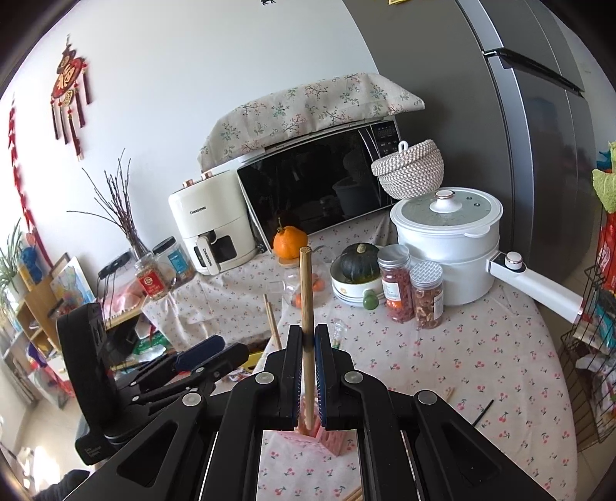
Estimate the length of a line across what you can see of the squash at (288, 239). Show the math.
Physical size ≈ 7.5 cm
Edge pixels: (280, 257), (295, 227)
Size in the image = sqrt((295 - 280)^2 + (257 - 227)^2) = 34 px
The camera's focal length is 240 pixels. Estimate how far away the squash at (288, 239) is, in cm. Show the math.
Distance = focal length * physical size / size in the image = 240 * 7.5 / 34 = 52.9 cm
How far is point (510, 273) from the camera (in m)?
0.29
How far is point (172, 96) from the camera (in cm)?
61.6
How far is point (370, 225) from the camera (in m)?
0.71
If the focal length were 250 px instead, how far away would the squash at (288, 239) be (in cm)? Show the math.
Distance = focal length * physical size / size in the image = 250 * 7.5 / 34 = 55.1 cm
